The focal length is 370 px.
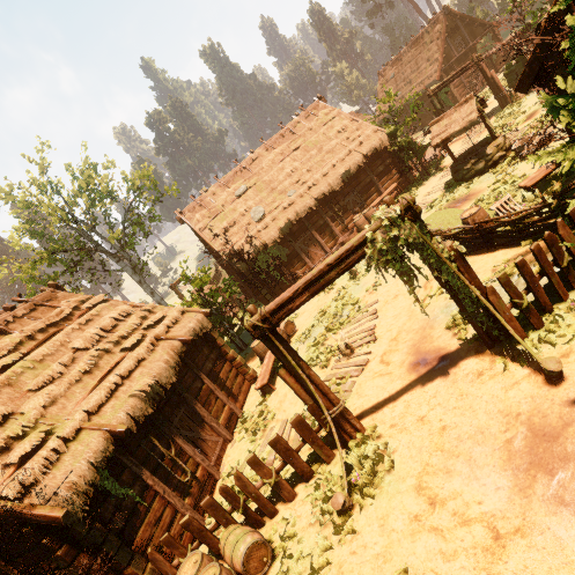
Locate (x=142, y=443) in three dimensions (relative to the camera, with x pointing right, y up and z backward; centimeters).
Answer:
(-369, -401, -953)

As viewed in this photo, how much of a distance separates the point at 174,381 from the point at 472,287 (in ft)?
28.3

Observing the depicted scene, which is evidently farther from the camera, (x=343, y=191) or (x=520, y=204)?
(x=343, y=191)

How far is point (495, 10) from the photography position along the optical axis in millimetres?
66941

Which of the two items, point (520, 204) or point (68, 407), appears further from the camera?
point (520, 204)

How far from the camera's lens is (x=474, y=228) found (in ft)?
34.1

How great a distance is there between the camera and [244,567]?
663 centimetres

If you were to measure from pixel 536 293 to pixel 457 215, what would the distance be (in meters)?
6.06

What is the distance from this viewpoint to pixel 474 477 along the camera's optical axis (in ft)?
18.9

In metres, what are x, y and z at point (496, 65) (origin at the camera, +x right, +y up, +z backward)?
(20.95, 22.13, -36.72)

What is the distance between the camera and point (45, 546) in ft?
23.1

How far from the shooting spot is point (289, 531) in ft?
23.6

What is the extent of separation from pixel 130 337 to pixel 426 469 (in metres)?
9.85

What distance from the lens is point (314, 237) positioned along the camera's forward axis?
72.7 feet

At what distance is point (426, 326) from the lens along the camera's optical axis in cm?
995

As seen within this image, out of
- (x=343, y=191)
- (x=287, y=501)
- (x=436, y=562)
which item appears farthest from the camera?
(x=343, y=191)

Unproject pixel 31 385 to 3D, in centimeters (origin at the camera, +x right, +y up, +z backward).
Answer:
(-660, -255, -976)

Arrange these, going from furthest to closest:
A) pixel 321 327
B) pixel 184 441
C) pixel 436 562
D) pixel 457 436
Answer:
pixel 321 327 > pixel 184 441 > pixel 457 436 > pixel 436 562

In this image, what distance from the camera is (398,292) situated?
12.8 metres

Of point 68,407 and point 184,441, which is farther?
point 184,441

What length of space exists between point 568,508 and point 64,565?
8.65 metres

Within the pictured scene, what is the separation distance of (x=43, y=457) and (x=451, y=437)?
825cm

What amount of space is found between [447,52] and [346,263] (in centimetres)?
3902
